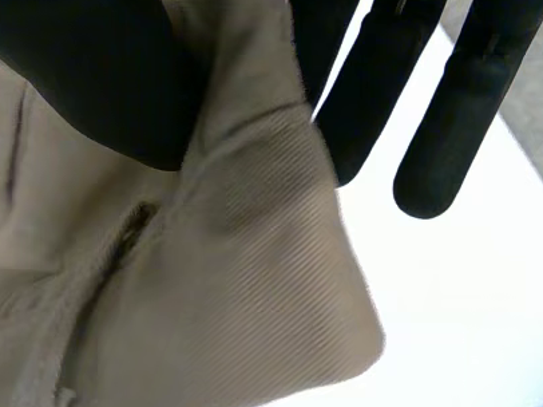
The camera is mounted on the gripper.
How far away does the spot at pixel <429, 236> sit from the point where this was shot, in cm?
46.4 centimetres
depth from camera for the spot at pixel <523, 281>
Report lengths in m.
0.524 metres
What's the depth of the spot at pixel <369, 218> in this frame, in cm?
42.5 centimetres
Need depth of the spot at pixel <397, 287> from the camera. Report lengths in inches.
16.0 inches
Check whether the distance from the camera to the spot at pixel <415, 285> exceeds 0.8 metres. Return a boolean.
false
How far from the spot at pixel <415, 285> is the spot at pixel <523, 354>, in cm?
13.4 centimetres
